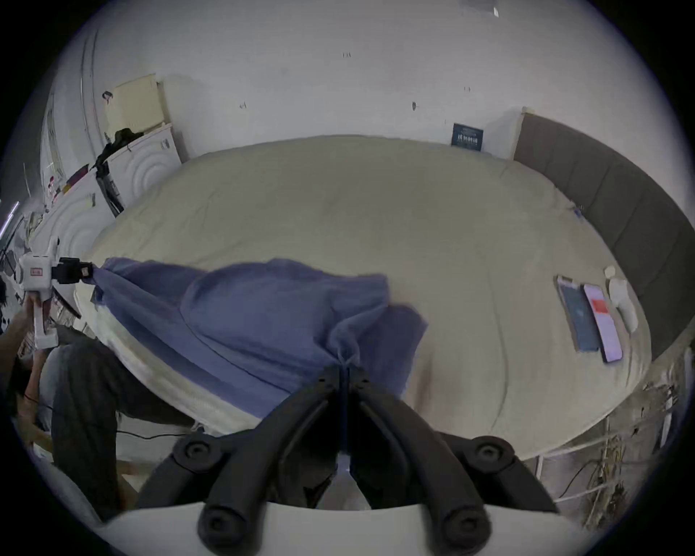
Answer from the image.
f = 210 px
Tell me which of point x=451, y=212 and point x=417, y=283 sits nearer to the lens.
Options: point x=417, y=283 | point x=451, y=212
point x=417, y=283
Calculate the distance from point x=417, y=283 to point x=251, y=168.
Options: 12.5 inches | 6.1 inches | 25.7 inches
25.7 inches
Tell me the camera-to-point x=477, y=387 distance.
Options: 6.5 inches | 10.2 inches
6.5 inches
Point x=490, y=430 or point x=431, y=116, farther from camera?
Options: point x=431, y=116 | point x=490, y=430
point x=431, y=116
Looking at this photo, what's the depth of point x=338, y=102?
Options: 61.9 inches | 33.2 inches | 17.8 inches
33.2 inches
